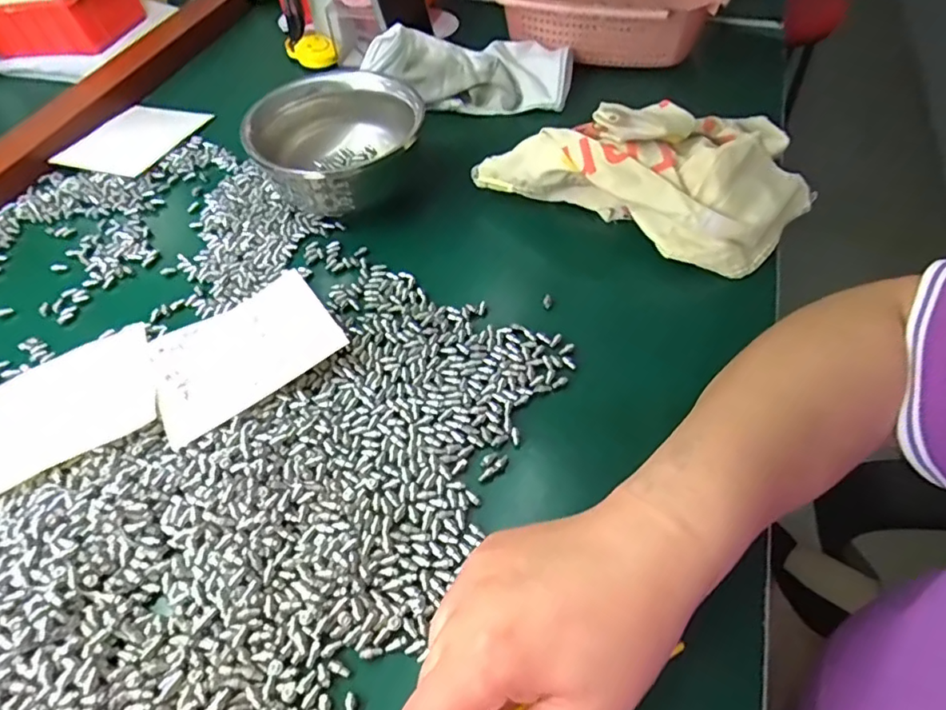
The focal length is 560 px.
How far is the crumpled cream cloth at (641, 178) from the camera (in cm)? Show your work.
Opposite edges: (482, 160), (769, 255)
Actual size: about 21.2 cm
Size in the image = sqrt((769 - 482)^2 + (255 - 160)^2) = 302 px
Distance = focal length * actual size / size in the image = 560 * 21.2 / 302 = 39.3 cm
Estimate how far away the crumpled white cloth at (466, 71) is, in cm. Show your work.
Opposite edges: (361, 60), (570, 87)
Actual size: about 18.8 cm
Size in the image = sqrt((570 - 361)^2 + (87 - 60)^2) = 211 px
Distance = focal length * actual size / size in the image = 560 * 18.8 / 211 = 49.9 cm
